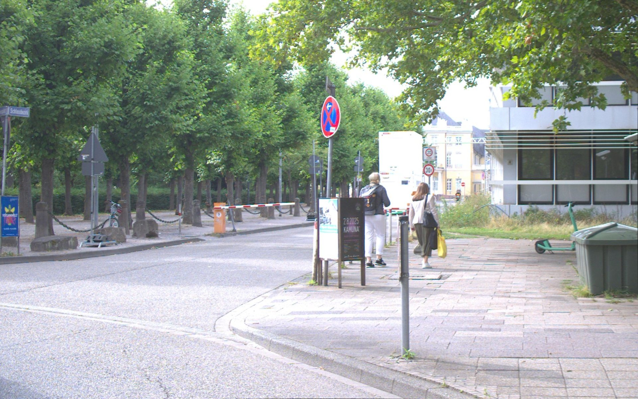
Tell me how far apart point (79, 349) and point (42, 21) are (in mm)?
18421

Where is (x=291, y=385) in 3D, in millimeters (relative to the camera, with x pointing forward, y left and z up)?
(8511, 189, -1414)

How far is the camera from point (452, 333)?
415 inches

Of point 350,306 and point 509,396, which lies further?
point 350,306

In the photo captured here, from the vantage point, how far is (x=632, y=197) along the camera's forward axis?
43.1 metres

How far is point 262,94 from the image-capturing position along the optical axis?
2073 inches

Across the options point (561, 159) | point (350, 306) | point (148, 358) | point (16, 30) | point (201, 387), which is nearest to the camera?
point (201, 387)

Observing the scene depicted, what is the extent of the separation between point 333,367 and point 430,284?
26.2ft

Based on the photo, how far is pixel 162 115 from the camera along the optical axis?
38.0 meters

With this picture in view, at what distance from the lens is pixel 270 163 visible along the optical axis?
6023 centimetres

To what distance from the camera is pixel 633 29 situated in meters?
34.1

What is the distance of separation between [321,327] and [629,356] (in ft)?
11.5

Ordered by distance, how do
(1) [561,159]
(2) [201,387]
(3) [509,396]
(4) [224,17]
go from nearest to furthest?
(3) [509,396]
(2) [201,387]
(1) [561,159]
(4) [224,17]

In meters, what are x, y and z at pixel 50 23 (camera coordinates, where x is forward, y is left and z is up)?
(31.72, 7.43, 4.77)

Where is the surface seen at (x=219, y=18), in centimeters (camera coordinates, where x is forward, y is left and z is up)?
(4479, 382, 691)

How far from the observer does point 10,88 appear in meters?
28.1

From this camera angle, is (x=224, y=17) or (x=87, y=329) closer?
(x=87, y=329)

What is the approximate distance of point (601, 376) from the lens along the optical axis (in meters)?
8.08

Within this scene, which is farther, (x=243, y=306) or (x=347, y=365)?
(x=243, y=306)

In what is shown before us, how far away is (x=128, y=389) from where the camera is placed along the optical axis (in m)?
8.42

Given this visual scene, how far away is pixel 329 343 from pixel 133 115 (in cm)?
2918

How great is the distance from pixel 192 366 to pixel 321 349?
3.55 feet

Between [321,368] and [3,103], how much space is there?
20.5 metres
